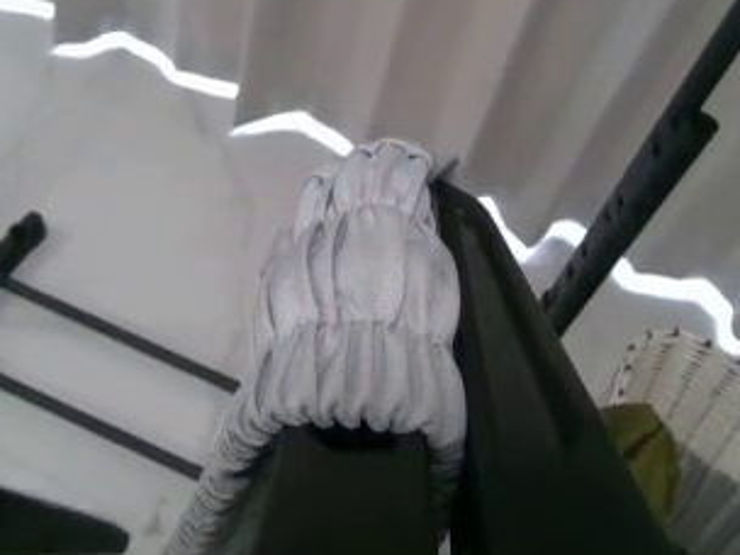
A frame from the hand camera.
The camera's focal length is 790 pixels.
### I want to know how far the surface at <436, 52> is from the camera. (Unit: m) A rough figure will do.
Somewhere near 1.38 meters.

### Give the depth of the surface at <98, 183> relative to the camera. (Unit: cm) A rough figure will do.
Roughly 138 centimeters from the viewpoint.

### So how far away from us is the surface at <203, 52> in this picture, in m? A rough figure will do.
Close to 1.54 meters.

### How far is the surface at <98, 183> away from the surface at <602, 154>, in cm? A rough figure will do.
It comes to 89 centimeters.

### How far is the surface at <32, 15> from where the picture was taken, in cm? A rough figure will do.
Around 160 centimeters.

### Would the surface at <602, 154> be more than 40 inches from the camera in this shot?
Yes

